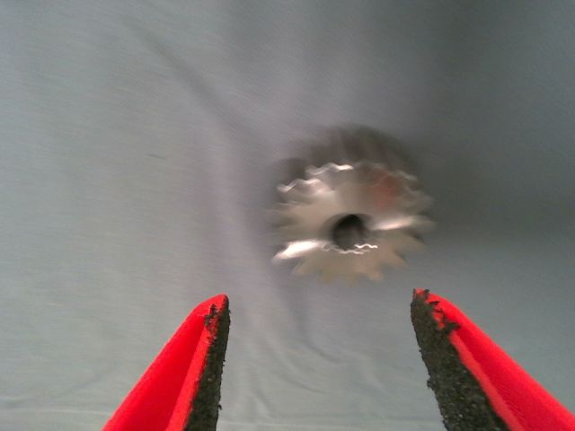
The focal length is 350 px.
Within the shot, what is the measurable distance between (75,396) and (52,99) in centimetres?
20.2

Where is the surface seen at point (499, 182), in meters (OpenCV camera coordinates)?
(0.081, -0.011, 0.135)

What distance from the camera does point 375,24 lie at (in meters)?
0.098

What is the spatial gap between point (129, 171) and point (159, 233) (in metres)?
0.030

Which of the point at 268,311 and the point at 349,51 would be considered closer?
the point at 349,51

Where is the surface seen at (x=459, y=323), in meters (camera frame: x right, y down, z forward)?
(0.037, 0.025, 0.076)

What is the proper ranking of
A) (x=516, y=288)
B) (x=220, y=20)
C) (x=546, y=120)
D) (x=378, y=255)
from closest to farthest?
(x=220, y=20) → (x=546, y=120) → (x=378, y=255) → (x=516, y=288)

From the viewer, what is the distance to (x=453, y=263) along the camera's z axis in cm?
16.1

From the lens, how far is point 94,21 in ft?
0.315

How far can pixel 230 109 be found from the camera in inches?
4.39

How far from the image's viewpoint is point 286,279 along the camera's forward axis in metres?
0.161

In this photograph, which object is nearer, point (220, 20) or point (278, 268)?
point (220, 20)

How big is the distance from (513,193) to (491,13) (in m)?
0.070

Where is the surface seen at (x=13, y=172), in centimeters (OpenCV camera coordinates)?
(-10.2, -1.4, 12.4)

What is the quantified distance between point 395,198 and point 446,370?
7.1 cm

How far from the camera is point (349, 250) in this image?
0.147 m

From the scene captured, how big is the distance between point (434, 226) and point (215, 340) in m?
0.107

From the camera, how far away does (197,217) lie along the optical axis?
0.138 meters

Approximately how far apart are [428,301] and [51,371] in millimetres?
223

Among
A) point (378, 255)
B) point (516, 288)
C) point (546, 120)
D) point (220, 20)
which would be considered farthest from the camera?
point (516, 288)

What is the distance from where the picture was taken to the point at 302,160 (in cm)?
12.6

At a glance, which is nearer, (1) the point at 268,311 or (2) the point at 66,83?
(2) the point at 66,83

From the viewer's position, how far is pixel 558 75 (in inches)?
4.35
